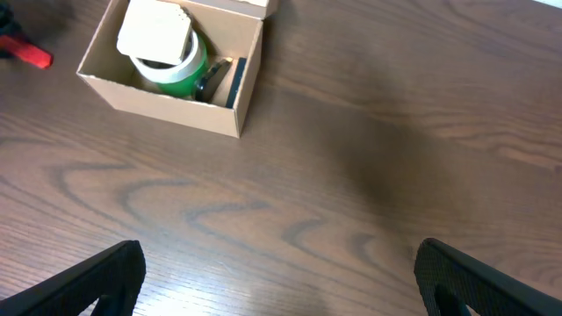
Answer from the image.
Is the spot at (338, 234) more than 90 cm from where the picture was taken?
no
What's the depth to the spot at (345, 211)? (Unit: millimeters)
409 mm
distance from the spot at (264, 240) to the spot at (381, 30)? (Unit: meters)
0.410 m
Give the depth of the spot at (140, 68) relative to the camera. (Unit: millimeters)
361 mm
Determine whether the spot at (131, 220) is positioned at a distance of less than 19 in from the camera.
yes
